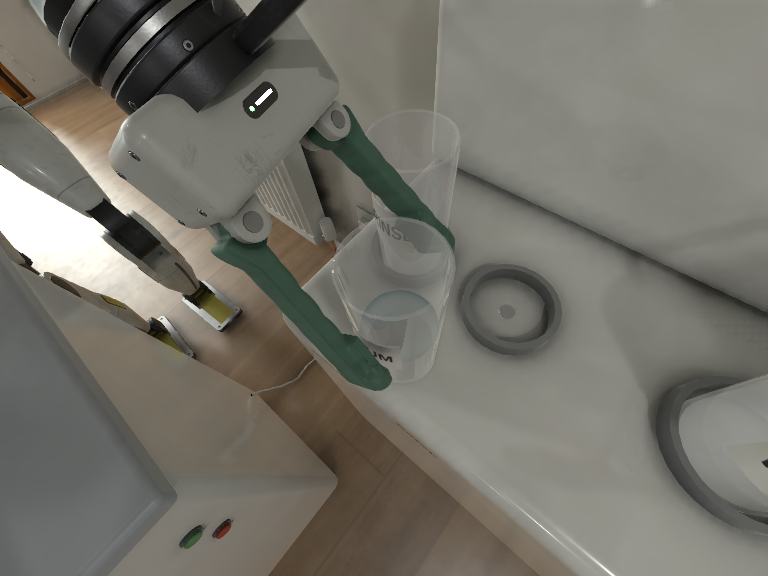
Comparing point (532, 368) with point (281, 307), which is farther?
point (532, 368)

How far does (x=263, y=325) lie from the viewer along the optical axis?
1.19 metres

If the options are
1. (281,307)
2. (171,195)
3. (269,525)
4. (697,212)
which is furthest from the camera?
(269,525)

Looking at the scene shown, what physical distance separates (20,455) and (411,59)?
2.057ft

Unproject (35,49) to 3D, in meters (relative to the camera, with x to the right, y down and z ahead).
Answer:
(-1.996, -1.366, 1.925)

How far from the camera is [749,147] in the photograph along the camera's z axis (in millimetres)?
240

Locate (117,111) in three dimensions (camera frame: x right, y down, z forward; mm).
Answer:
(-1543, -1022, 1945)

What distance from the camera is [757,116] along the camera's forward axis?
0.744 ft

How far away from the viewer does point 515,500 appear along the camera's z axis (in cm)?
26.5

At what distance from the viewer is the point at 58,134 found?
187.8 cm

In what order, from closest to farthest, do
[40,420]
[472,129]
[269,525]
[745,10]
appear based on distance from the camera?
[745,10]
[40,420]
[472,129]
[269,525]

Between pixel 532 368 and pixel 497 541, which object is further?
pixel 497 541

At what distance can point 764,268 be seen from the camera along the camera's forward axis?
289 mm

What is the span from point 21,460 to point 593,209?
52.9 cm

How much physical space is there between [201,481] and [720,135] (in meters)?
0.51

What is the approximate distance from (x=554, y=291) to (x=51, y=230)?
6.741 feet

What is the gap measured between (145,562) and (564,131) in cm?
53.5

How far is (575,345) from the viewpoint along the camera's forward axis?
1.046ft

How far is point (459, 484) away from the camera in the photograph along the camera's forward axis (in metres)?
0.37

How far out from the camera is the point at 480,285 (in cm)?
35.8

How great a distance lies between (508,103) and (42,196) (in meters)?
2.22

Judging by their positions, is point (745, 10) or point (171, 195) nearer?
point (171, 195)

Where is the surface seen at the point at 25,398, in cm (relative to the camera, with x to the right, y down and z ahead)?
(-27.3, 8.4, 25.6)
